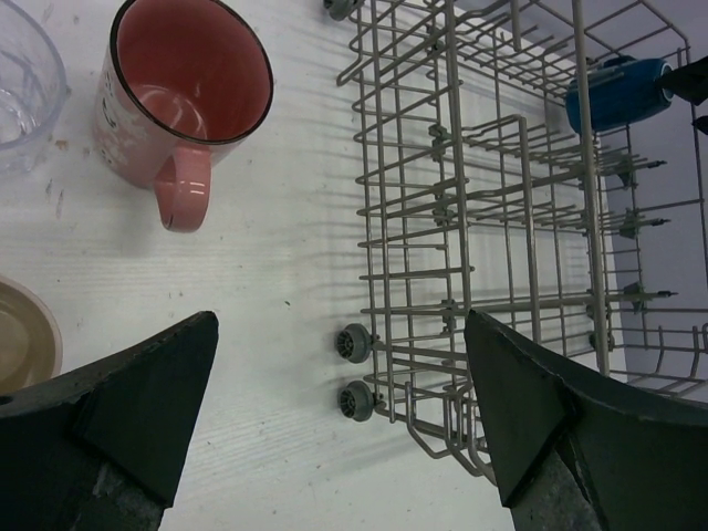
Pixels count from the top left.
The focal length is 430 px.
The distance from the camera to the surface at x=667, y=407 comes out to 67 millimeters.
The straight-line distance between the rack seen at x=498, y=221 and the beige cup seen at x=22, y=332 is 501 millimeters.
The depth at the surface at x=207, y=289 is 338 millimeters.
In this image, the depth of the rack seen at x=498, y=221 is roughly 563 millimeters.
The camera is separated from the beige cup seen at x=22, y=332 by 259 millimeters.
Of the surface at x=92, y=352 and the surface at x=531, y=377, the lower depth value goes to the surface at x=531, y=377.
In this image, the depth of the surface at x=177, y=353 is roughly 119 millimeters.
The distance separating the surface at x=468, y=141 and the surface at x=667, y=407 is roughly 498 millimeters.
